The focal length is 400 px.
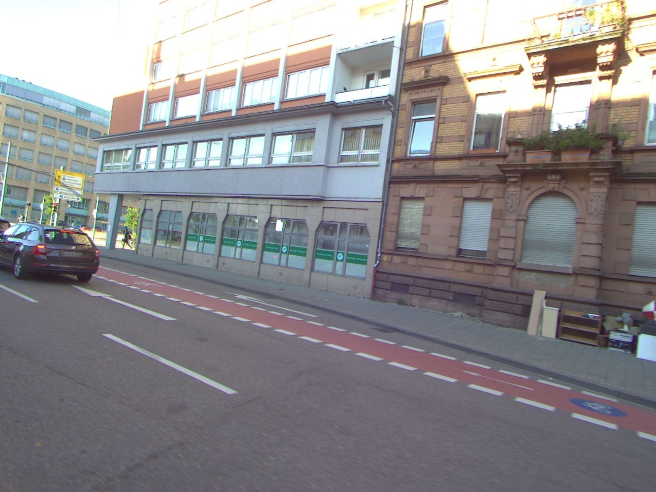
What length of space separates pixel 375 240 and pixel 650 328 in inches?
376

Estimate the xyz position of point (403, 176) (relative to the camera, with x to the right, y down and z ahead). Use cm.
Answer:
(304, -269, 1624)

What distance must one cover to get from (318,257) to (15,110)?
86.7 m

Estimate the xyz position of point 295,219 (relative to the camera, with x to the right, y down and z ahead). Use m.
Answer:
(-1.57, -1.24, 19.76)

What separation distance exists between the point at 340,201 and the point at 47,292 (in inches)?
447

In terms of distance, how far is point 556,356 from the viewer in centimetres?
908

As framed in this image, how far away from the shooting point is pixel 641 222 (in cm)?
1156

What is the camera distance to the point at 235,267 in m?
22.1

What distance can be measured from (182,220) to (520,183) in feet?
65.8

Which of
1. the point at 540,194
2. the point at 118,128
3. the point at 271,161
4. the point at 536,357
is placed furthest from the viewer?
the point at 118,128

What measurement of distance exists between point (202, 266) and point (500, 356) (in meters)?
18.8

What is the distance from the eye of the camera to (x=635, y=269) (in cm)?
1156

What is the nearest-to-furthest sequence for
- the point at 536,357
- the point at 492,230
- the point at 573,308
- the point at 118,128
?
1. the point at 536,357
2. the point at 573,308
3. the point at 492,230
4. the point at 118,128

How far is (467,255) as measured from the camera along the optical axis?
15.2 m

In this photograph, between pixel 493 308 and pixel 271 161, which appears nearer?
pixel 493 308

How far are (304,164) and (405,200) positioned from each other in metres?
5.49

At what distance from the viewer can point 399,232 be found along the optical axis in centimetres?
1648

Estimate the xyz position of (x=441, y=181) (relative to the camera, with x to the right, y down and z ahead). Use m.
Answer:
(4.29, -2.35, 15.16)

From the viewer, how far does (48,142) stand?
270 feet

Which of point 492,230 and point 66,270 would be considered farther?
point 492,230

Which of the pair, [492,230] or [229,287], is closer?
[492,230]

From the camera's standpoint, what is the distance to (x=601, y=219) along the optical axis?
36.4 ft

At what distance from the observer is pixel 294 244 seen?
20.4 m
